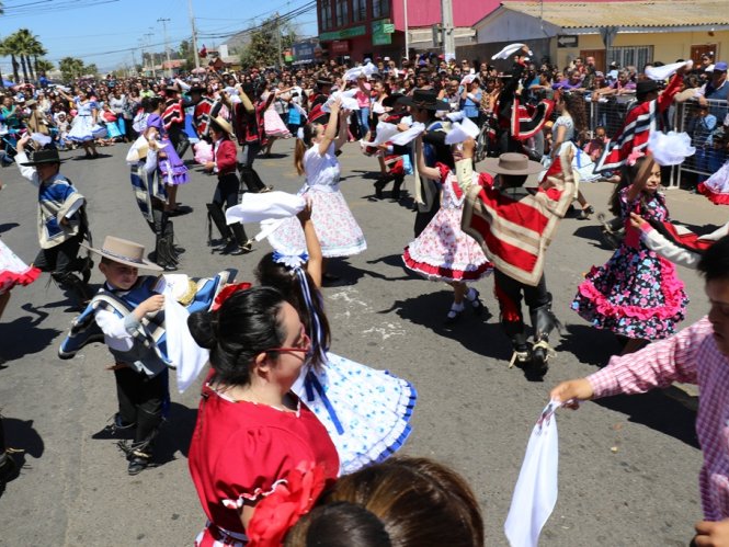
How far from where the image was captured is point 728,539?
5.17 ft

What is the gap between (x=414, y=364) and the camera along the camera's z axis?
5373 millimetres

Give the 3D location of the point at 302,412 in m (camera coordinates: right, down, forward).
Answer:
(-0.21, 0.46, 2.17)

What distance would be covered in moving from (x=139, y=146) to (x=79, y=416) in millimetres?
4291

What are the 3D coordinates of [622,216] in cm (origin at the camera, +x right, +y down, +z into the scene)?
(207, -46, 527)

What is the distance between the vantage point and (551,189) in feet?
15.6

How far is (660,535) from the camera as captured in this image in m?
3.31

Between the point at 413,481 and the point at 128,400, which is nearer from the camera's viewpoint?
the point at 413,481

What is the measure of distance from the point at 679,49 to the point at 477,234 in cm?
2645

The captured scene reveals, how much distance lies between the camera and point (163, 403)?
13.9 feet

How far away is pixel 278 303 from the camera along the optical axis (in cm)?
218

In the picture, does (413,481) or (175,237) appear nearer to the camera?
(413,481)

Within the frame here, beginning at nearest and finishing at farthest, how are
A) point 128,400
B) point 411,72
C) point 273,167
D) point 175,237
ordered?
1. point 128,400
2. point 175,237
3. point 273,167
4. point 411,72

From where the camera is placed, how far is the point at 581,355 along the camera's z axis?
5.33 meters

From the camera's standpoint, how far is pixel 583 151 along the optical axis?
39.0 feet

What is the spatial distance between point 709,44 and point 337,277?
25.9 m

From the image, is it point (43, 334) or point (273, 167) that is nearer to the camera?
point (43, 334)

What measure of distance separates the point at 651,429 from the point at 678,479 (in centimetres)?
56

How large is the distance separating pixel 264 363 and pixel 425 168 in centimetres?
421

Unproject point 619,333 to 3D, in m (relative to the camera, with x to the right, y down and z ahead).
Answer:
(1.89, 0.45, 4.86)

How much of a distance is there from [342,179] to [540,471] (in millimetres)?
12135

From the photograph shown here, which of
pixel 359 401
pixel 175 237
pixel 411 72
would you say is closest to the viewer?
pixel 359 401

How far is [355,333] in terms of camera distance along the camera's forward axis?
6.06m
